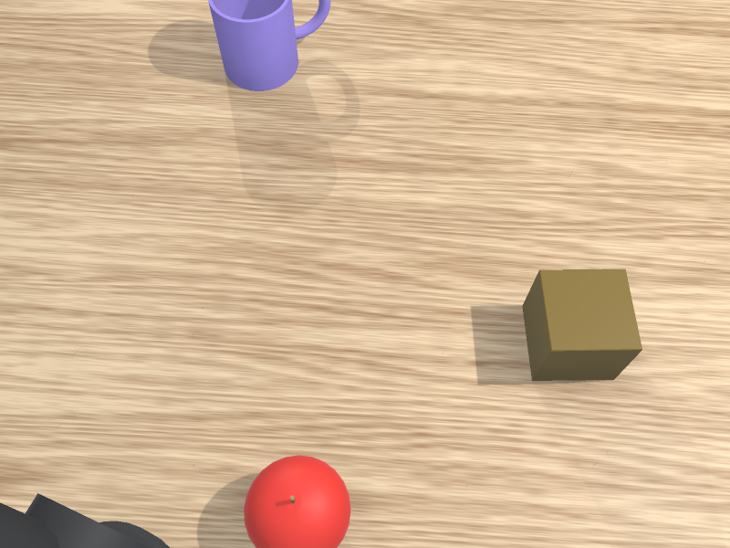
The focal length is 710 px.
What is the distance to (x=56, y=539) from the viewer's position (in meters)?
0.328

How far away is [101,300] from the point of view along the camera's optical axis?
1.730 feet

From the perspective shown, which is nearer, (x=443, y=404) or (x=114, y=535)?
(x=114, y=535)

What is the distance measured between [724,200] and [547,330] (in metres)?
0.226

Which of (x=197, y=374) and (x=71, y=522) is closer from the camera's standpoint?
(x=71, y=522)

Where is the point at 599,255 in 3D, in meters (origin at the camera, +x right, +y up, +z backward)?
(0.179, 0.014, -0.547)

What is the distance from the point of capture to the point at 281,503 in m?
0.404

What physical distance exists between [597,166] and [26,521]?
47.7 cm

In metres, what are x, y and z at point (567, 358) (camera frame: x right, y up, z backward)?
(0.131, -0.055, -0.462)

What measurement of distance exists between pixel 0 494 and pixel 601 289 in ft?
1.356

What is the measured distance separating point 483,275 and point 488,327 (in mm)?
43

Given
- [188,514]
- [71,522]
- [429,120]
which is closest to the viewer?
[71,522]

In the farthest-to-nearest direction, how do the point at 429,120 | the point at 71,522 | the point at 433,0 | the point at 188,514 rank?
the point at 433,0
the point at 429,120
the point at 188,514
the point at 71,522

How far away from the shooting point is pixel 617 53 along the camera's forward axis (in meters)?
0.644

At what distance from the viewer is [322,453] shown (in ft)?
1.562

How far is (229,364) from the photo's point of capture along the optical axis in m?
0.504

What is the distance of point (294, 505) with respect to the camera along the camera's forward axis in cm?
40.3

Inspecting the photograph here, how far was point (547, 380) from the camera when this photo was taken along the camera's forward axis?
0.499 metres

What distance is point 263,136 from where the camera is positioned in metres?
0.598

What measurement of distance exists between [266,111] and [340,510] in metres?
0.345

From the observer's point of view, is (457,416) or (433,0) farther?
(433,0)

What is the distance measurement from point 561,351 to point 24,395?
364 mm

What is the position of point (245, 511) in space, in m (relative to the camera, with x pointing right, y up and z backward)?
(-0.071, -0.139, -0.420)
